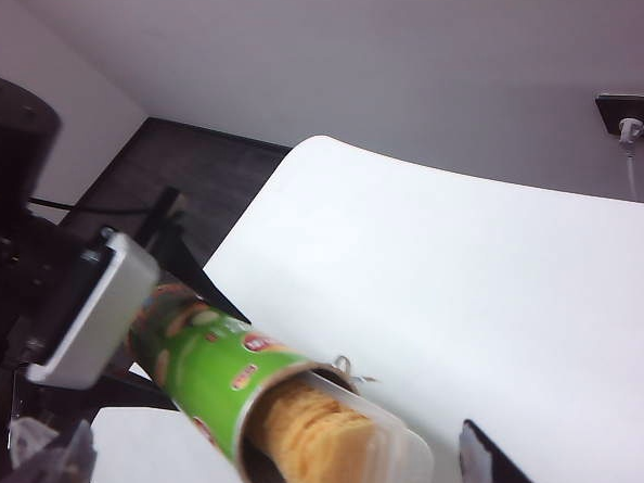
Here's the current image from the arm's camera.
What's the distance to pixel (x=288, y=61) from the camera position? ~1227 mm
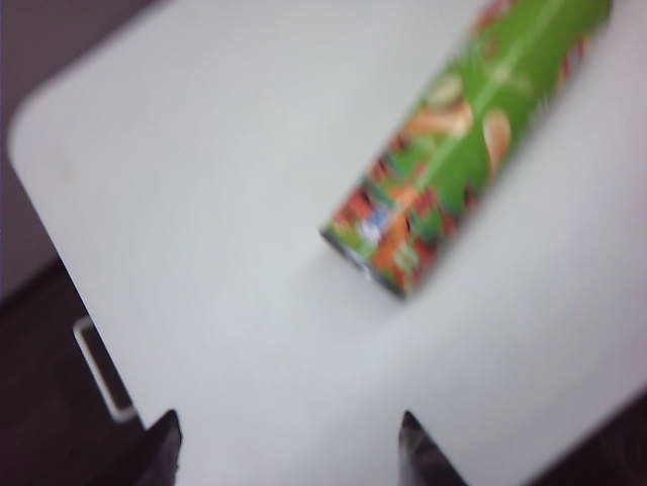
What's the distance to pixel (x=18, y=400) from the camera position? ~1173 mm
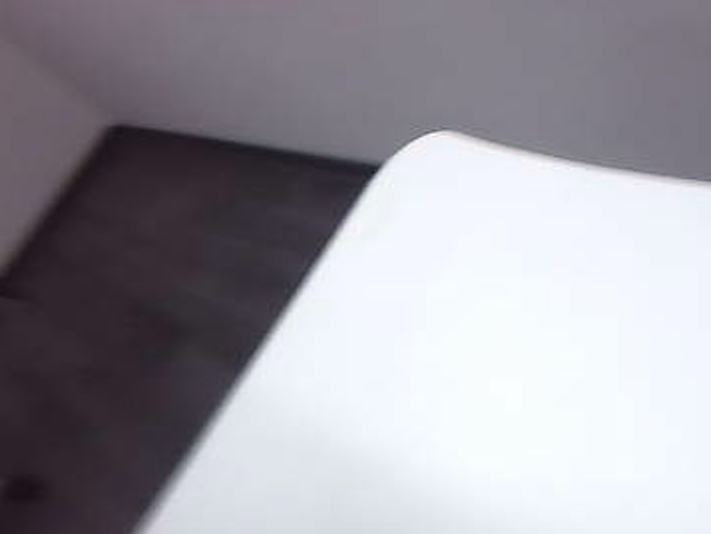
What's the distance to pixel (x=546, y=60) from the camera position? ~1140 mm
